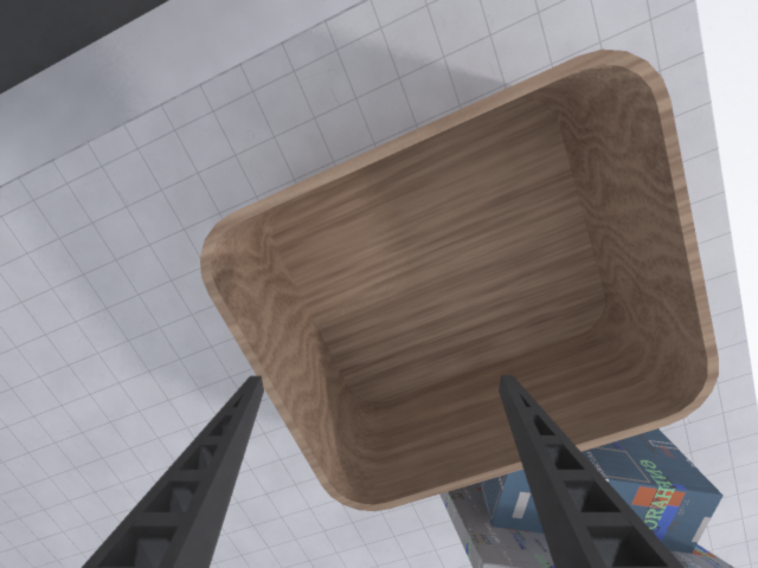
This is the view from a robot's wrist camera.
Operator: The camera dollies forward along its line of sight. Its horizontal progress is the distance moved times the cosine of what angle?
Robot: 72°
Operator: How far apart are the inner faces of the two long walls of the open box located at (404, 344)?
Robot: 6.5 inches
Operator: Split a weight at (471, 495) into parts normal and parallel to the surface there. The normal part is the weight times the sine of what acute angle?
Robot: 26°
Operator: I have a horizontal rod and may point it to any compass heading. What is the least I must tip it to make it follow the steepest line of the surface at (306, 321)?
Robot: 90°
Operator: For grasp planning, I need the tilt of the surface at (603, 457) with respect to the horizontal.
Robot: 90°
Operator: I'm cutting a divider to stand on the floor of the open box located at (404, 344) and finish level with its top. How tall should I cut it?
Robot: 3.7 inches
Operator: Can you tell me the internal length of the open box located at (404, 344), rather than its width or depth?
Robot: 7.7 inches
